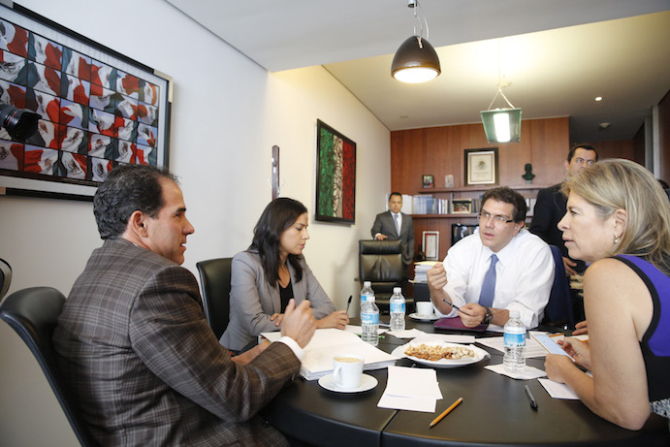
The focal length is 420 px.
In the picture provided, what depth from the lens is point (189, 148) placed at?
2.66 m

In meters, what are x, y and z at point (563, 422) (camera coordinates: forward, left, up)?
(0.90, -0.49, -0.43)

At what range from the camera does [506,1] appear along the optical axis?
244 centimetres

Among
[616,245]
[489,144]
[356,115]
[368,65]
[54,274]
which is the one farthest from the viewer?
[489,144]

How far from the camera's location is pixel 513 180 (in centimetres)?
647

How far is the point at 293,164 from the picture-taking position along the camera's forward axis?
3901mm

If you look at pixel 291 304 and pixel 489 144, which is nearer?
pixel 291 304

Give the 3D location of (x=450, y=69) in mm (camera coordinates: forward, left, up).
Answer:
(4529, -1248, 1669)

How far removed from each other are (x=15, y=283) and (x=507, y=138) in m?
3.92

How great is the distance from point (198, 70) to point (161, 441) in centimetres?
240

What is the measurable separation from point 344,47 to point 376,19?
47 centimetres

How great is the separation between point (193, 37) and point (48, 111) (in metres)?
1.18

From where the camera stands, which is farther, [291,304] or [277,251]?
[277,251]

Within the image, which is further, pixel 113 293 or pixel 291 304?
pixel 291 304

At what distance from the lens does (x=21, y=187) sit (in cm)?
170

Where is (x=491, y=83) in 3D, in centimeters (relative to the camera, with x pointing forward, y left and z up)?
(496, -185, 165)

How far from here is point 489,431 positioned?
0.85m

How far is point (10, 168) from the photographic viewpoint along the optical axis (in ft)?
5.44

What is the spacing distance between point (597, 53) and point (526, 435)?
179 inches

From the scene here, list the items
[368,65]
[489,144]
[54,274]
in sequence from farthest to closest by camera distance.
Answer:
[489,144], [368,65], [54,274]

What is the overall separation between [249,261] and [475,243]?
4.12 feet

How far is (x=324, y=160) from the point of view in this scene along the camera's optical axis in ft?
14.5

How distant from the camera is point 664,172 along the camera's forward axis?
5.77 meters
